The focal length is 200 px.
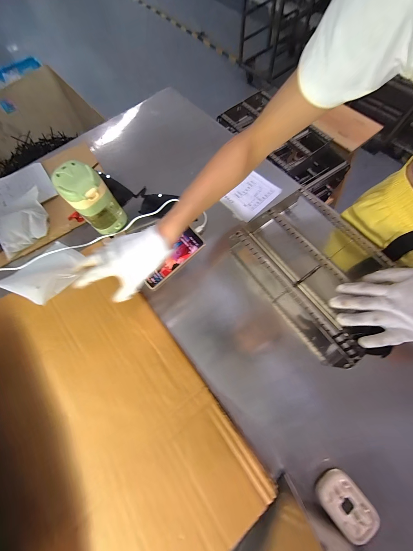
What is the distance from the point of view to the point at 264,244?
20.42 inches

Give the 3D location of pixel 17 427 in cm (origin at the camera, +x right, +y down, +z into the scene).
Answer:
(-32.3, 25.9, 35.0)

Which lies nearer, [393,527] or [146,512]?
[146,512]

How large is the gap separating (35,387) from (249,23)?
2.903 metres

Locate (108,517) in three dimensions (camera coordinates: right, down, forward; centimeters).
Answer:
(-14.8, 36.4, 30.8)

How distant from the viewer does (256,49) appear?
1963 millimetres

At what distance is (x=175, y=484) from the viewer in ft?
1.042

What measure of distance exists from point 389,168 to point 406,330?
6.036ft

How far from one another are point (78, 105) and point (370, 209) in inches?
70.41

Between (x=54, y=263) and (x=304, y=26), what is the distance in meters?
2.567

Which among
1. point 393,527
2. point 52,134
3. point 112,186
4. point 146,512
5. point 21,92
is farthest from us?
point 52,134

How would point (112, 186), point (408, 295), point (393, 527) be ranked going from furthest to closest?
1. point (393, 527)
2. point (112, 186)
3. point (408, 295)

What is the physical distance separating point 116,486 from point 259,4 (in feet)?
10.164

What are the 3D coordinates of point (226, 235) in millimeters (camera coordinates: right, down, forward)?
(60, -119, 607)

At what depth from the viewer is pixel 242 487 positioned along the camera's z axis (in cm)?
30.5

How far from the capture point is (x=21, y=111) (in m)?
1.204

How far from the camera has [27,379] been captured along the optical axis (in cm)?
39.9

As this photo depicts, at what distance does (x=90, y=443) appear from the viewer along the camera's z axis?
34.7 cm

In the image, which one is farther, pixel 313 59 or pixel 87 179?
pixel 87 179

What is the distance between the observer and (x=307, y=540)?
247 millimetres

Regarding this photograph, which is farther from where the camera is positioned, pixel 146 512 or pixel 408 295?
pixel 146 512

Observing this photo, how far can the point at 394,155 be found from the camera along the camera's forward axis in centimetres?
155.8

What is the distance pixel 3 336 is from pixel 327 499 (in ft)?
2.095
